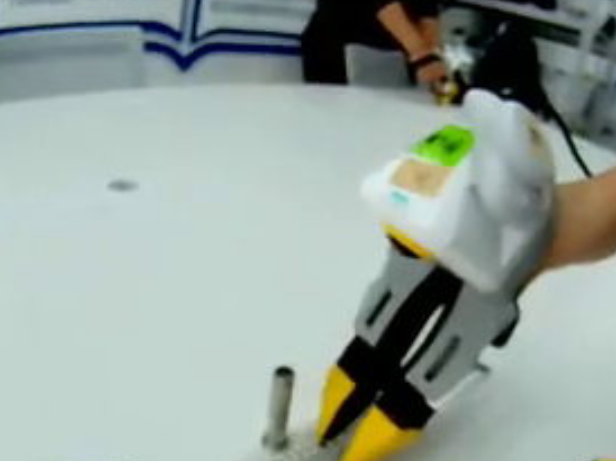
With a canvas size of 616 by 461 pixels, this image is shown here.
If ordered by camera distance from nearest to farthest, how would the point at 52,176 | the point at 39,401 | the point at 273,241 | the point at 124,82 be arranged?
the point at 39,401
the point at 273,241
the point at 52,176
the point at 124,82

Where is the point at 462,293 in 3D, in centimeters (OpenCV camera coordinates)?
(7.6, 3.1, 22.6)

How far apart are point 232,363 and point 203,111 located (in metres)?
0.710

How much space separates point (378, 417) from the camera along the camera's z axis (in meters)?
0.231

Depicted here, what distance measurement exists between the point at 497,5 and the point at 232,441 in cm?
259.3

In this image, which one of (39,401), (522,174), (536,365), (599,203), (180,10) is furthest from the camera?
(180,10)

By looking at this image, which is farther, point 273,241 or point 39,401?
point 273,241

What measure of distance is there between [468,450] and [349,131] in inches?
29.55

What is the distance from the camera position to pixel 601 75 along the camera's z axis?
7.826 feet

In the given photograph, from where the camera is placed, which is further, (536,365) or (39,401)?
(536,365)

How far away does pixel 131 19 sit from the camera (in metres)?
1.977

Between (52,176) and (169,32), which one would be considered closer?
(52,176)

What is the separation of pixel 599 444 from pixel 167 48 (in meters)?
2.353

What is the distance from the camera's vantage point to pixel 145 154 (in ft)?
2.177

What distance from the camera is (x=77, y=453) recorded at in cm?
22.7

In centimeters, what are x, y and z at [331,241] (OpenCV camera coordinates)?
(2.5, 1.2, 49.6)

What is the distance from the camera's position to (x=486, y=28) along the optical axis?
2647 millimetres

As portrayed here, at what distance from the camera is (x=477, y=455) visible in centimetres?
26.4

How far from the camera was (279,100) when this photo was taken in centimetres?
111.3

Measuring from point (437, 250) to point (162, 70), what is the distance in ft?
7.614

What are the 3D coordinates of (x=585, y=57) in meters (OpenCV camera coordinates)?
(1.318, -0.857, 1.909)

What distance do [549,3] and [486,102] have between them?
2.480 metres

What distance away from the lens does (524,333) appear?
389mm
